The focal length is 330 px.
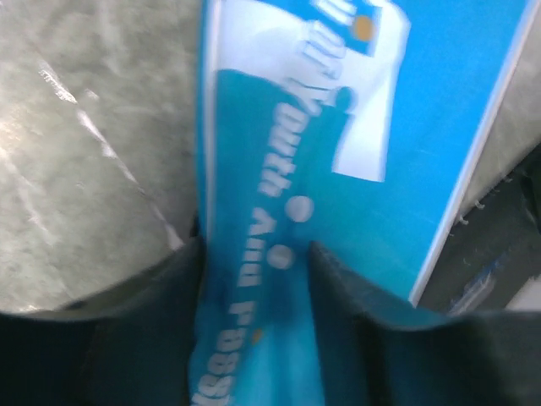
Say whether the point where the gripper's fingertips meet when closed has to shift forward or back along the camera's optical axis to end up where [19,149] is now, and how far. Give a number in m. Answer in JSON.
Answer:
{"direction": "back", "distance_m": 0.018}

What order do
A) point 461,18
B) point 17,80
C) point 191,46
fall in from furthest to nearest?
point 461,18 → point 191,46 → point 17,80

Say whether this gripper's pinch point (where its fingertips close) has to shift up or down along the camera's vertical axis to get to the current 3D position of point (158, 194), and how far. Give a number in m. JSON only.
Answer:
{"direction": "up", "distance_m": 0.022}

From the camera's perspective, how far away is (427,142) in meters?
0.194

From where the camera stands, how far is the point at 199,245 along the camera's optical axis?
0.129 m

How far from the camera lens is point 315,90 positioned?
0.157 metres

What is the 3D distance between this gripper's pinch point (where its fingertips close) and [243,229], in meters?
0.009

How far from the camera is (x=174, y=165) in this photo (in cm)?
15.8

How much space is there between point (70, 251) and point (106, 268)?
1.7cm

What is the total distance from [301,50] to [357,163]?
64mm

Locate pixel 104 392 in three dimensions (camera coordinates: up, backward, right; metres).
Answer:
(-0.031, -0.055, -0.028)

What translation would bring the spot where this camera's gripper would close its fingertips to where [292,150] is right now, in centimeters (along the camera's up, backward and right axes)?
(4.4, -0.7, 1.7)

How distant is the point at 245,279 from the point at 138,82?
0.100 m

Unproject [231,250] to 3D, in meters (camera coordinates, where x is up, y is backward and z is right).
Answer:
(-0.020, -0.149, -0.017)

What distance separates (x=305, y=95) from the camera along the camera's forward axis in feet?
0.508

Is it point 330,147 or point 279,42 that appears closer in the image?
point 279,42

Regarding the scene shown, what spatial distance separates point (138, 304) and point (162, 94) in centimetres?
10.6

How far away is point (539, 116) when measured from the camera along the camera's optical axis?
276 millimetres

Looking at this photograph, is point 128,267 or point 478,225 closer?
point 128,267

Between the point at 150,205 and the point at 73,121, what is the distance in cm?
4.8

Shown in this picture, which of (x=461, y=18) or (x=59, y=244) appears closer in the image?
(x=59, y=244)

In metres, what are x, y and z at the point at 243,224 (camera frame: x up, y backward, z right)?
(-0.009, -0.149, -0.011)

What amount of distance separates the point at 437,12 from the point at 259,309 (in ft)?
0.612

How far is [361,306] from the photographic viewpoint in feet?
0.245

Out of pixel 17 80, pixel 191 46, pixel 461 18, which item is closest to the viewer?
pixel 17 80

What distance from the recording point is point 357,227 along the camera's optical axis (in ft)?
0.595

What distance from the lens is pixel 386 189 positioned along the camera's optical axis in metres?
0.187
